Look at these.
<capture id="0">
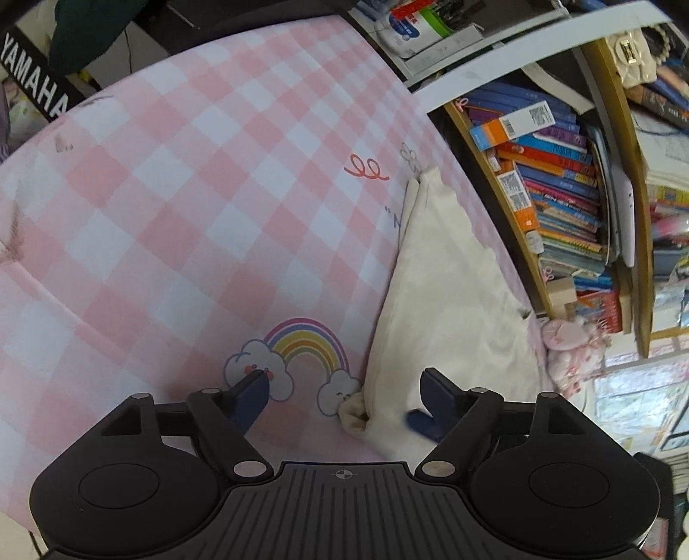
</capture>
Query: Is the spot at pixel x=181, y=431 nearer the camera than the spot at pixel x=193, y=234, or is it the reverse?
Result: The spot at pixel x=181, y=431
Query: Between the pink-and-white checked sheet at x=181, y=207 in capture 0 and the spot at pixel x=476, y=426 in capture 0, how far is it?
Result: 15.5 cm
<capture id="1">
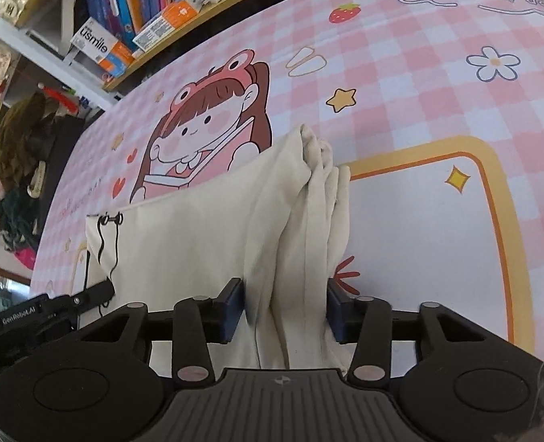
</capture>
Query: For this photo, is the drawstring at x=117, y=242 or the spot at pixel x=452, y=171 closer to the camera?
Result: The spot at pixel x=452, y=171
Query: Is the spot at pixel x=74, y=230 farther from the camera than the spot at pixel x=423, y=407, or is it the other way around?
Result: The spot at pixel x=74, y=230
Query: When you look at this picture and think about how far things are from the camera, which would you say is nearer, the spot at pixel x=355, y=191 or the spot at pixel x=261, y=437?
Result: The spot at pixel x=261, y=437
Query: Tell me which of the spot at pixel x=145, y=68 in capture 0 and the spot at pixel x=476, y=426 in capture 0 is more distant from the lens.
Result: The spot at pixel x=145, y=68 in capture 0
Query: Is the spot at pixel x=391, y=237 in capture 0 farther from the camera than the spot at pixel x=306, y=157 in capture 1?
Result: Yes
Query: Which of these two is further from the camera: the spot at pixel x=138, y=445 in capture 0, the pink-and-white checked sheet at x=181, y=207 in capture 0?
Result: The pink-and-white checked sheet at x=181, y=207 in capture 0
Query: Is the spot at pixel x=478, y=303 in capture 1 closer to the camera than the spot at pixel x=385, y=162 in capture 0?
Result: Yes
